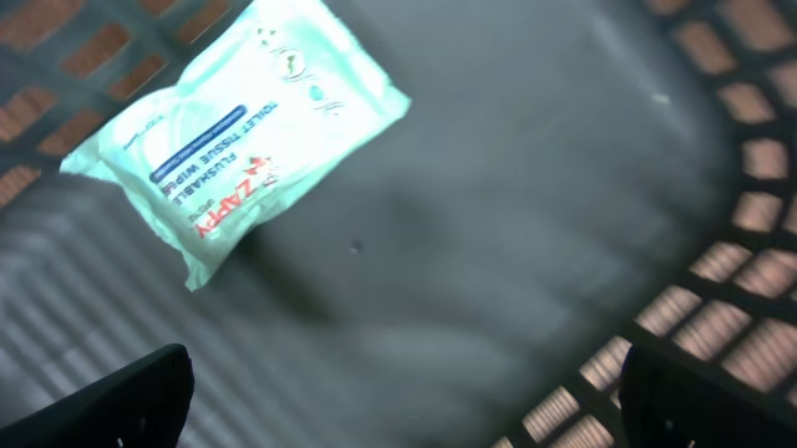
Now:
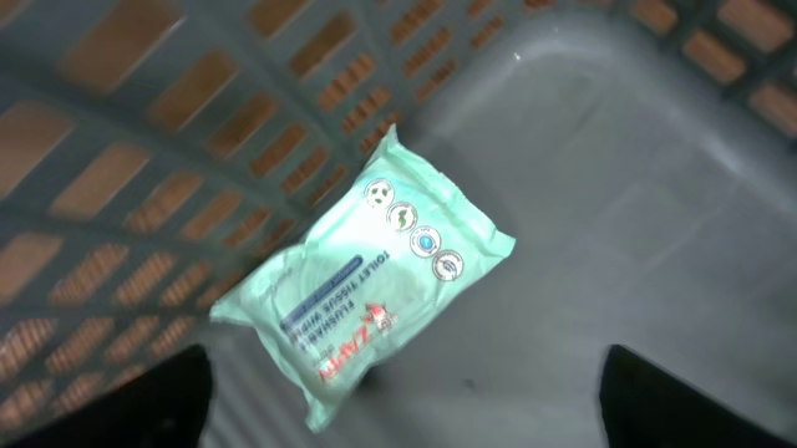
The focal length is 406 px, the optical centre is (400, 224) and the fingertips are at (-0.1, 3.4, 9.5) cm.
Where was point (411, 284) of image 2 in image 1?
[300, 136]
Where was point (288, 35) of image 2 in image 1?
out of view
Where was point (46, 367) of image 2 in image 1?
out of view
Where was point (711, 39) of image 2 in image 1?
out of view
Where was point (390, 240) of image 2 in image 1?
[277, 89]
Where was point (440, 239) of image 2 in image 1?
[331, 91]
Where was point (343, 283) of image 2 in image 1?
[224, 133]
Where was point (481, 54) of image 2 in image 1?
out of view
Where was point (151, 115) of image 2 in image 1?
out of view
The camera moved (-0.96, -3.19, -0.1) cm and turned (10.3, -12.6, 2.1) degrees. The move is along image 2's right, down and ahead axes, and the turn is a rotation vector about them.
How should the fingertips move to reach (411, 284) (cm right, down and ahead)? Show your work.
Same point in image 1: (300, 136)
Lens distortion: small
Corrected for the turn = (300, 136) rotated by (-10.3, 12.6, -2.1) degrees = (391, 214)
Disparity in y = 214 - 284 = -70 px
Pixels from centre = 214 - 224 = -10 px
Depth = (focal length × move down - pixels from centre × move ahead) / disparity = (406 × (-3.19) - (-10) × (-0.1)) / (-70) = (-1295.14 - 1) / (-70) = -1296.14 / (-70) = 18.5 cm
Right of the camera = (x - centre x) × depth / focal length = (411 - 400) × 18.5 / 406 = 0.5 cm
Down from the camera = (y - centre y) × depth / focal length = (284 - 224) × 18.5 / 406 = 2.7 cm
From the fingertips = (right, down, depth) - fingertips = (0.5, 2.7, 18.5) - (-0.1, 3.4, 9.5) = (0.6, -0.7, 9.0) cm
Between the fingers? no
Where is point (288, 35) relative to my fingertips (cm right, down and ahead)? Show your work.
Same point in image 1: out of view, so can't triangulate
Depth by eye ≈ 11.9 cm
Right of the camera = (x - centre x) × depth / focal length = (288 - 400) × 11.9 / 406 = -3.3 cm
Down from the camera = (y - centre y) × depth / focal length = (35 - 224) × 11.9 / 406 = -5.5 cm
From the fingertips = (right, down, depth) - fingertips = (-3.3, -5.5, 11.9) - (-0.1, 3.4, 9.5) = (-3.2, -8.9, 2.4) cm
Between the fingers? no
